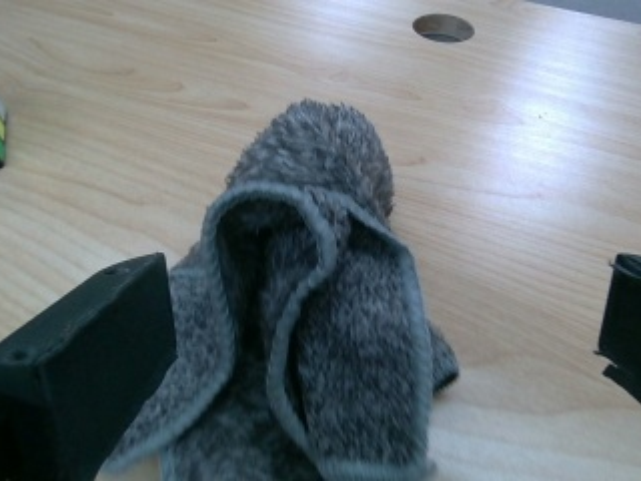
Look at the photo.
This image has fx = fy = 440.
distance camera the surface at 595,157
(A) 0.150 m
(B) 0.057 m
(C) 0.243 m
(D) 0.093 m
C

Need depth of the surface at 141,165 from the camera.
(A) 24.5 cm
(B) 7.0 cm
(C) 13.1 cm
A

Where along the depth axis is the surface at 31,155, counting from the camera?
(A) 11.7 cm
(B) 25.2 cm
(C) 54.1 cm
B

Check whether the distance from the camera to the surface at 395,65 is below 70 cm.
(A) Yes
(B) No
A

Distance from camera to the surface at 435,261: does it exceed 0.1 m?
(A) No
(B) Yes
B

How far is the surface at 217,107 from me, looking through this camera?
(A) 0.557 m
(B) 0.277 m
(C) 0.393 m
B

